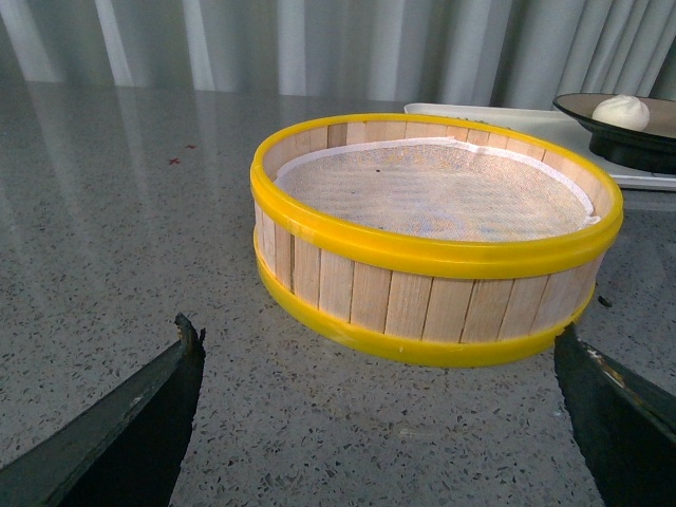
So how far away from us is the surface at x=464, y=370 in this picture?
It's about 206 millimetres away.

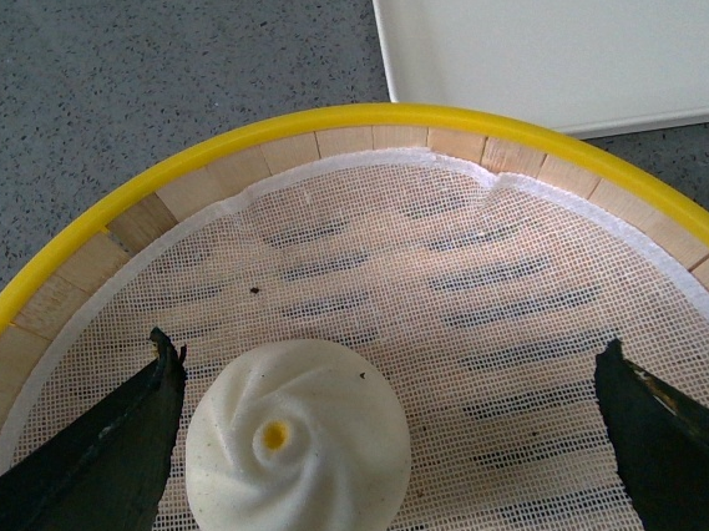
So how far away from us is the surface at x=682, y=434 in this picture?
It's about 78 millimetres away.

